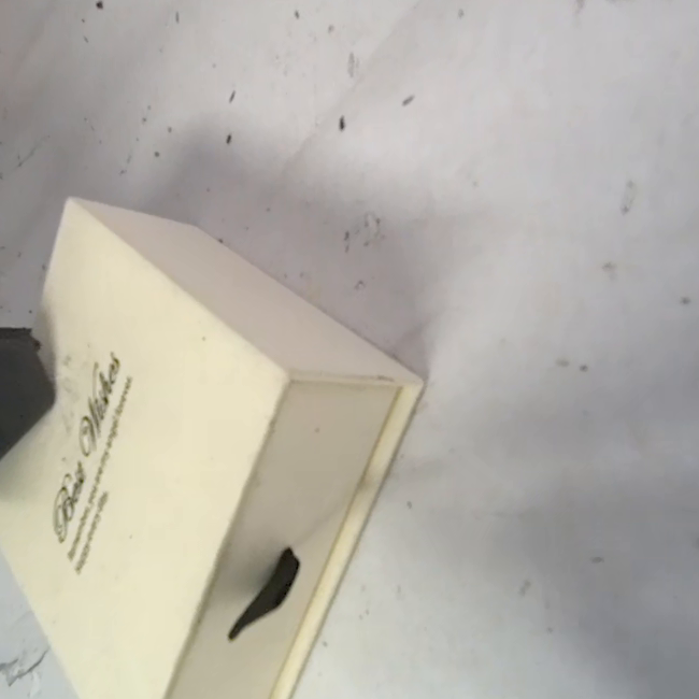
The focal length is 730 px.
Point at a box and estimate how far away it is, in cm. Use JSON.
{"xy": [182, 499], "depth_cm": 12.4}
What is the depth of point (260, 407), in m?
0.111
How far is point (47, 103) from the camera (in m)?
0.245
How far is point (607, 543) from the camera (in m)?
0.107
